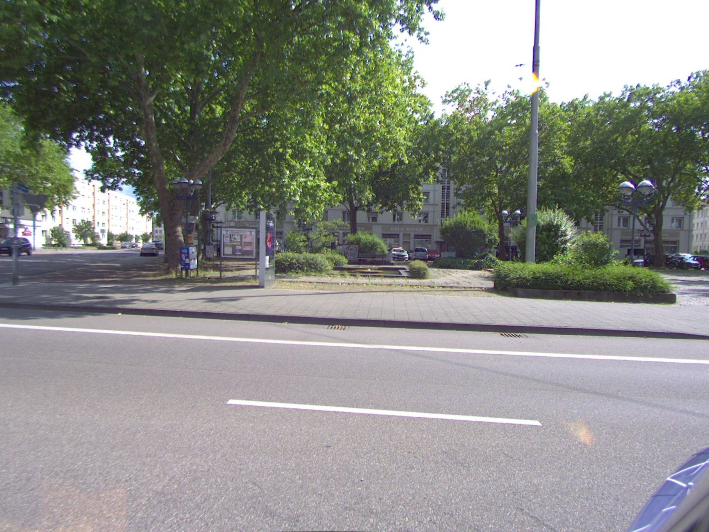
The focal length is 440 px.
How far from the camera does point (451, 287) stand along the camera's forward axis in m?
16.6

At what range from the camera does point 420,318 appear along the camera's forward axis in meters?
9.56

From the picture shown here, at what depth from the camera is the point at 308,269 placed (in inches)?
784

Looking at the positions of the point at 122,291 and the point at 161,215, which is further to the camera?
the point at 161,215

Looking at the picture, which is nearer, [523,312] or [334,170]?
[523,312]

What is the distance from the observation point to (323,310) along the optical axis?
10276 millimetres

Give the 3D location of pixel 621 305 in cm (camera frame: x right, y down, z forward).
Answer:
(719, 101, 1237)

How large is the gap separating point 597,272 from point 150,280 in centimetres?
1518

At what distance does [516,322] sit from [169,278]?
520 inches

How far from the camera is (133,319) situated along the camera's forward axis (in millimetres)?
9007

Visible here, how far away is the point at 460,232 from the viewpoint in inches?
1220

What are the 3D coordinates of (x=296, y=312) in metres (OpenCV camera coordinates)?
(-1.31, 1.01, 9.86)

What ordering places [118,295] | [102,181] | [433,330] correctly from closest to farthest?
[433,330], [118,295], [102,181]

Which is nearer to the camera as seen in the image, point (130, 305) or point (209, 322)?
point (209, 322)

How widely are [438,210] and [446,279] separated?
4883cm

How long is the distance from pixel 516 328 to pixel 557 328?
808 millimetres

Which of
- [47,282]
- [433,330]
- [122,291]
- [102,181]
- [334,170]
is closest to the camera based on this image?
[433,330]

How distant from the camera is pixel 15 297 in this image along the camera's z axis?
1075 centimetres

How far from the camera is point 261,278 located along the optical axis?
13894 millimetres

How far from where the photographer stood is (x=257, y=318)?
9.62 metres

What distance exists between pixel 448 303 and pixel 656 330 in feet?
14.3

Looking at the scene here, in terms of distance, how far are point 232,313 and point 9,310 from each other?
5.08m

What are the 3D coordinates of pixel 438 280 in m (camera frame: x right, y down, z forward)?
(3.45, 0.57, 18.31)
